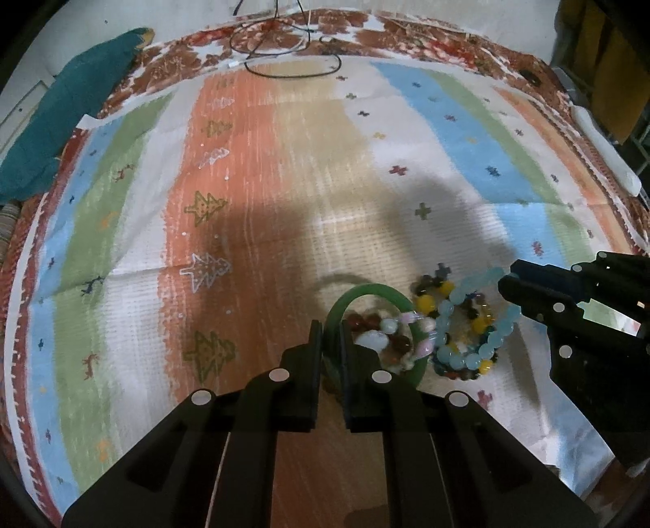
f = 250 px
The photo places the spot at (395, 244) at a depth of 19.9 centimeters.
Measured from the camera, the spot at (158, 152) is 24.0 centimeters away.
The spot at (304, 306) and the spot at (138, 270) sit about 15.4 centimeters from each other.
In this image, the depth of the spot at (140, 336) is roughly 15.2 centimeters.
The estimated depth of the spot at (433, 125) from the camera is 28.1 centimeters.
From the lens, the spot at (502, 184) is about 24.2 centimeters away.
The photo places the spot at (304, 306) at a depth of 17.7 centimeters.
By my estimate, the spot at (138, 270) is 17.5 centimeters from the camera.
